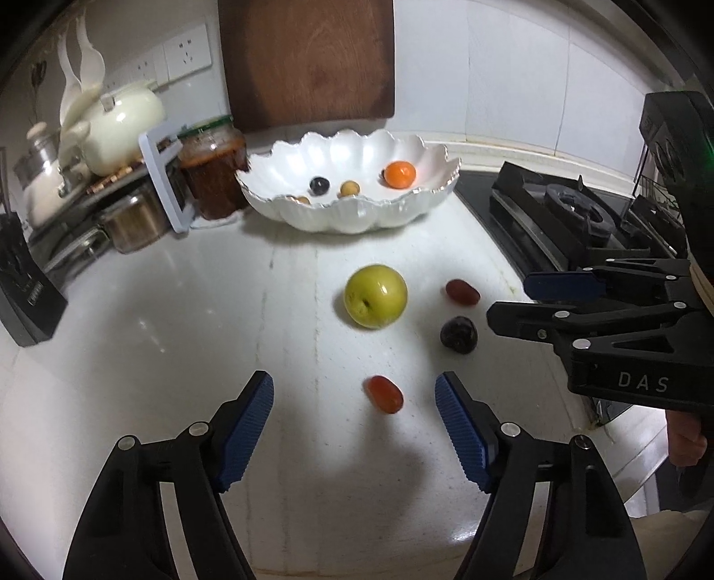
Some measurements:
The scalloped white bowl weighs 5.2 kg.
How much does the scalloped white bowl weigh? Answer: The scalloped white bowl weighs 5.2 kg.
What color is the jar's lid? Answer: The jar's lid is green.
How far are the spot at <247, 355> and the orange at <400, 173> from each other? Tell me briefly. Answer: roughly 29.9 cm
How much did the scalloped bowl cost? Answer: Can't tell from the photo.
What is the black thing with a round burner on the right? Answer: A gas stove.
